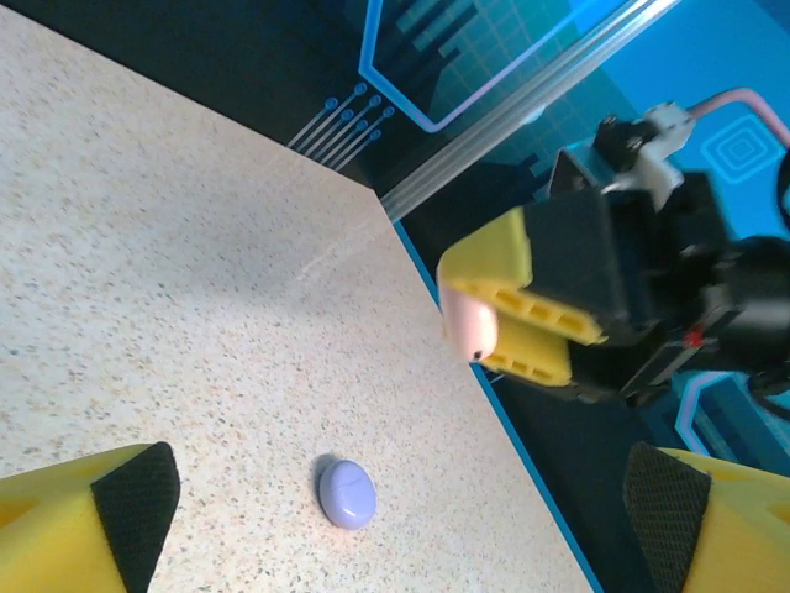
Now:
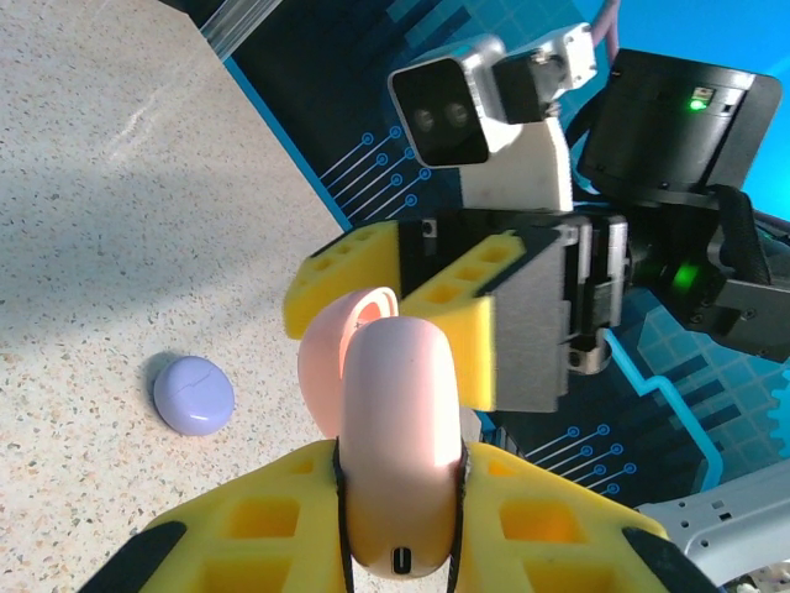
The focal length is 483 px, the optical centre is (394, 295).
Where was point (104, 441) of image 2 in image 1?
[283, 514]
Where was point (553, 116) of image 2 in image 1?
moved
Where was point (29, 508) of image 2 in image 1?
[236, 549]
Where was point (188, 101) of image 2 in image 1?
[366, 257]
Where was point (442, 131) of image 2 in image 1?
moved
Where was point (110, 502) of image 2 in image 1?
[281, 563]
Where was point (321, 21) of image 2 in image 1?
[476, 199]
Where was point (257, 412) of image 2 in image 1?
[388, 522]
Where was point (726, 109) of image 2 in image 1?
out of view
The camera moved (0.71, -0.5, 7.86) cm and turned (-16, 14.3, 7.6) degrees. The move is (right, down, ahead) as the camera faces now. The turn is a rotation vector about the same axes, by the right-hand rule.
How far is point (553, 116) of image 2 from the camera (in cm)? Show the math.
Match in image 1: it moved, so can't triangulate
Depth ≈ 17.3 cm
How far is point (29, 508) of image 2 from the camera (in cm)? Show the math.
Match in image 1: (236, 549)
Lens distortion: small
Without the rotation = (236, 549) rotated by (16, -14.3, -7.6) degrees = (142, 438)
Shift in x = 142 − 29 = 113 px
Pixels from centre = 142 − 394 = -252 px
Depth = (focal length × move right − pixels from centre × move ahead) ÷ shift = (483 × 0.71 − (-252) × 7.86) ÷ 113 = (342.93 − (-1980.72)) ÷ 113 = 2323.65 ÷ 113 = 20.6 cm
